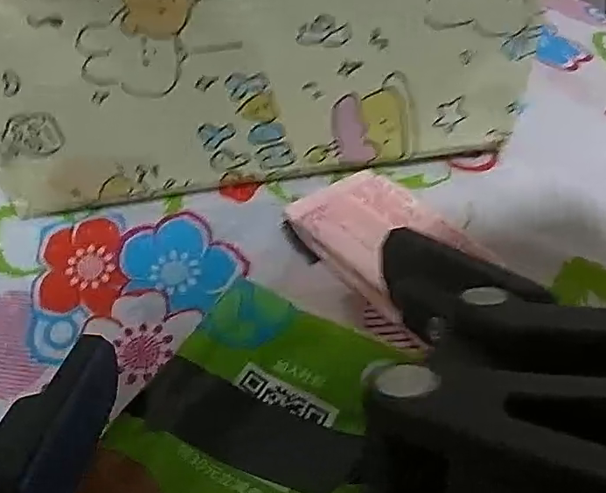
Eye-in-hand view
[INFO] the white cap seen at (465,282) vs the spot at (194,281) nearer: not in view
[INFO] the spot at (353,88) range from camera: 16.7 centimeters
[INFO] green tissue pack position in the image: (236,466)
